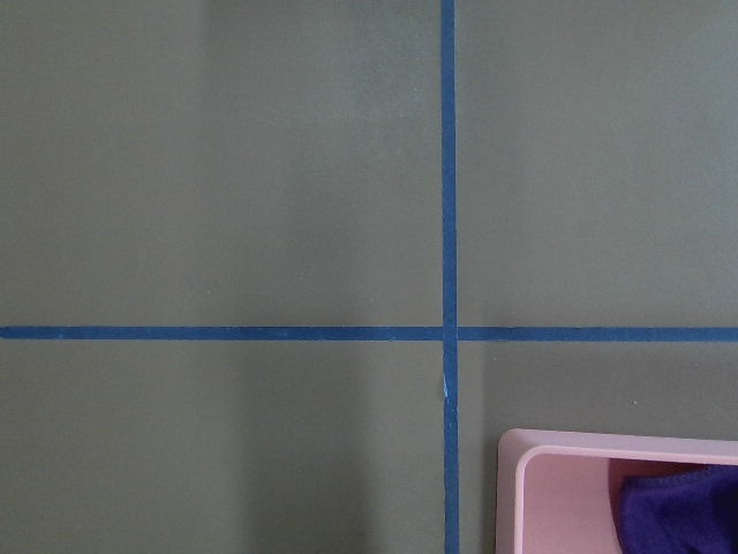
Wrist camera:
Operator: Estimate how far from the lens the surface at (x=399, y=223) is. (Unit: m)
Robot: 0.391 metres
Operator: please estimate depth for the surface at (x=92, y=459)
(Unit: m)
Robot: 0.387 metres
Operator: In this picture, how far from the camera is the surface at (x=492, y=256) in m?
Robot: 0.384 metres
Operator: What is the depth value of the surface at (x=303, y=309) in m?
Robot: 0.389 metres
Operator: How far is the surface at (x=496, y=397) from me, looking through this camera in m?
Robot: 0.374 metres
